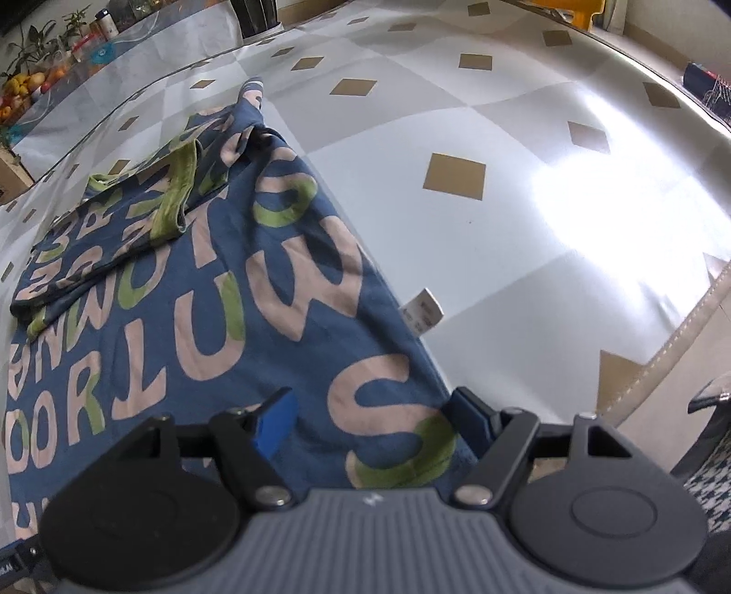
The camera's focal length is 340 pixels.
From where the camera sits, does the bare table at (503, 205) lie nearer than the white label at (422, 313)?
No.
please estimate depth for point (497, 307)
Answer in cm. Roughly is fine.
18 cm.
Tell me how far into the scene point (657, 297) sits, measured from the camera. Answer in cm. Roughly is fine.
17 cm or so.
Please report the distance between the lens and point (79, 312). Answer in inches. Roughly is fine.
Close to 9 in.
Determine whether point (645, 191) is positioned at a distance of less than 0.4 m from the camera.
Yes.
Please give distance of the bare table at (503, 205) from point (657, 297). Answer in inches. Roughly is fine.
roughly 5 in
